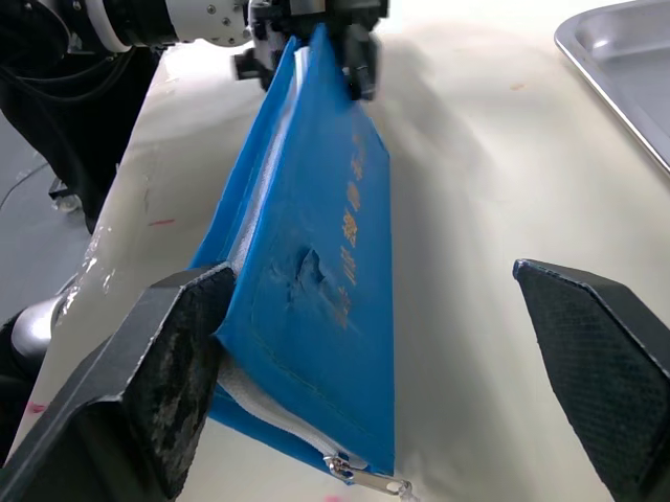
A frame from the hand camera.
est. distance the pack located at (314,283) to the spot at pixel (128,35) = 268 millimetres
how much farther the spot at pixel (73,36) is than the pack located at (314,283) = 166 millimetres
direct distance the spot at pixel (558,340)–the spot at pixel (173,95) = 378 millimetres
